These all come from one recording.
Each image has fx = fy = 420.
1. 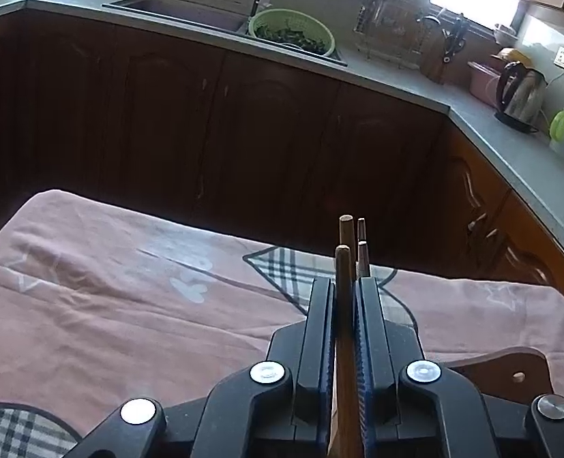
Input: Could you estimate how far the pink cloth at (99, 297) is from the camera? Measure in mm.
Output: Looks like 356mm.
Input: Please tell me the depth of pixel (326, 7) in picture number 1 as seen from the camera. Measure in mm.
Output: Roughly 1514mm from the viewpoint.
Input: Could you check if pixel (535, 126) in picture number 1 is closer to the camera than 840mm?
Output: No
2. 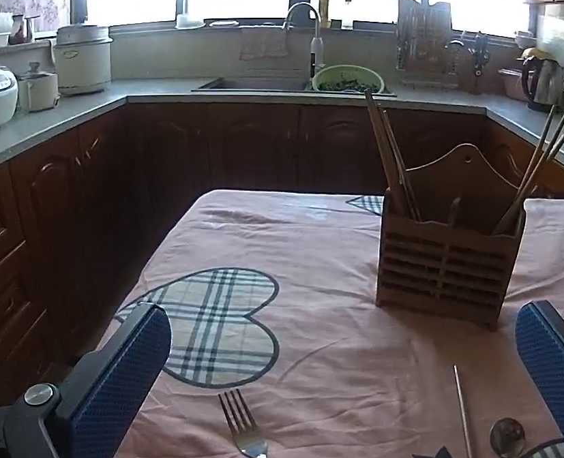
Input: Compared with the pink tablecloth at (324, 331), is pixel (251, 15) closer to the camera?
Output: No
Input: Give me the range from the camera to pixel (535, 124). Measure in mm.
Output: Somewhere near 1250mm.
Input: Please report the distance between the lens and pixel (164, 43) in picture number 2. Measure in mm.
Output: I'd estimate 1977mm.
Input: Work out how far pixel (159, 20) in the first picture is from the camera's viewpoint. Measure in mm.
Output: I'd estimate 1087mm.
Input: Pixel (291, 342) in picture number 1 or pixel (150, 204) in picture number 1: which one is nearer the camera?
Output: Looks like pixel (291, 342) in picture number 1.
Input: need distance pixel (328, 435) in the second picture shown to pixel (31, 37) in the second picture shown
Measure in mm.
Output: The distance is about 1924mm.
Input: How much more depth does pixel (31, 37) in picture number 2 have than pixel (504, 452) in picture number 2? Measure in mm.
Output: 1218mm, approximately.
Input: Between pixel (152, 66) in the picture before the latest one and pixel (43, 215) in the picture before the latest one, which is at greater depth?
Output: Pixel (152, 66) in the picture before the latest one sits farther back.
